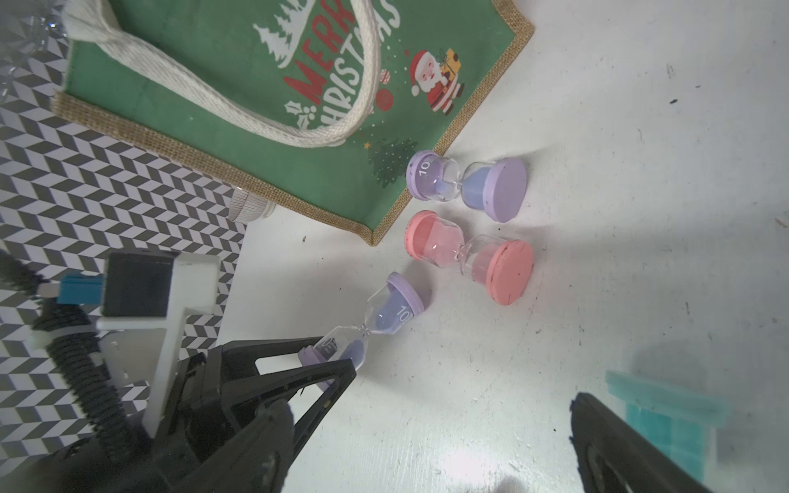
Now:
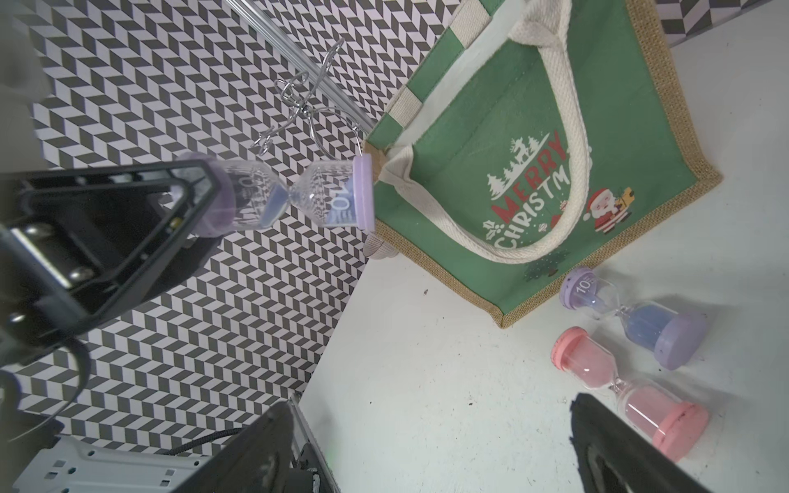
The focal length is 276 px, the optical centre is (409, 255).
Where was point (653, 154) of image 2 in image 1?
[462, 1]
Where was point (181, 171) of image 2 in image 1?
moved
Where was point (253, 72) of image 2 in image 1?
out of view
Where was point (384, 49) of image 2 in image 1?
out of view
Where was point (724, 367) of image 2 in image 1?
[544, 204]
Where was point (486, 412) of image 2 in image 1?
hidden
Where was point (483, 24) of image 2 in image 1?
out of view
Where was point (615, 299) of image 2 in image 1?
[456, 175]
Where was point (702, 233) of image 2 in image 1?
[522, 88]
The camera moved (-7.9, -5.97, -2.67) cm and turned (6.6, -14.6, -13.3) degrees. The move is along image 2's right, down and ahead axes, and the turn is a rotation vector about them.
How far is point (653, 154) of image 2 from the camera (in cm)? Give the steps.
Match in image 1: (462, 1)
Lens distortion: small, but non-square pixels can throw off triangulation
Depth ≈ 24.5 cm
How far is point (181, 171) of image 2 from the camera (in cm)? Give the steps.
Match in image 1: it moved, so can't triangulate
Depth ≈ 13.4 cm
